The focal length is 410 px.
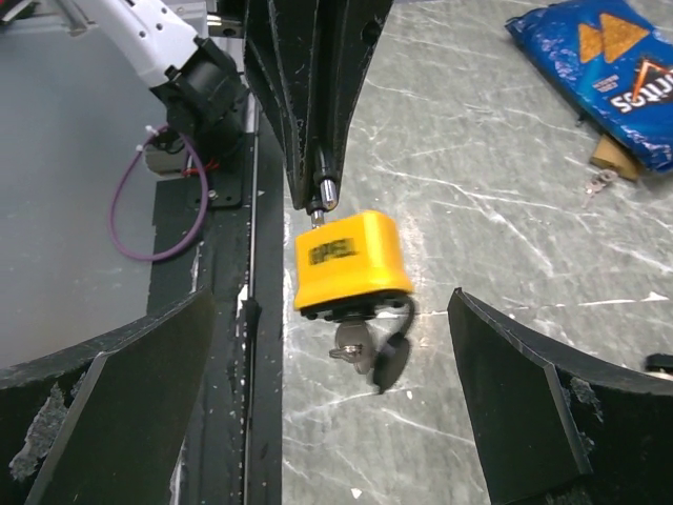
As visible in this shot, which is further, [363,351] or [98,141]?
[98,141]

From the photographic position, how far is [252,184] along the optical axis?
1.776 feet

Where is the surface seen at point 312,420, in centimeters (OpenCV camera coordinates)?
(-3.2, 17.5, 42.5)

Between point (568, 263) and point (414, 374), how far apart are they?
22.1cm

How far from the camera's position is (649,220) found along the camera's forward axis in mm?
490

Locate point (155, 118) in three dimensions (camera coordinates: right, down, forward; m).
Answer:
(-0.270, -0.188, 0.587)

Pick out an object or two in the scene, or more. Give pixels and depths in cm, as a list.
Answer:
- silver key [353,349]: 16.7 cm

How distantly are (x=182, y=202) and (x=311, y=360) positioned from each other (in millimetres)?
261

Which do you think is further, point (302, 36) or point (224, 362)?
point (224, 362)

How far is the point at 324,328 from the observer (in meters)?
0.461

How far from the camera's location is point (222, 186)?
530 millimetres

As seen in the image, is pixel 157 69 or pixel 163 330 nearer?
pixel 163 330

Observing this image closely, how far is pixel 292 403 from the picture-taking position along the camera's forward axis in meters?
0.432

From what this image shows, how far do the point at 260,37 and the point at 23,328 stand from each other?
483 millimetres

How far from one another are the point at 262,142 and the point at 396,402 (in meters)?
0.376

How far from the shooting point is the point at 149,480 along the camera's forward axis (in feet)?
0.338

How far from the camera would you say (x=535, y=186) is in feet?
1.692

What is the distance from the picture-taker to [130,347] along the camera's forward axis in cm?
9.4
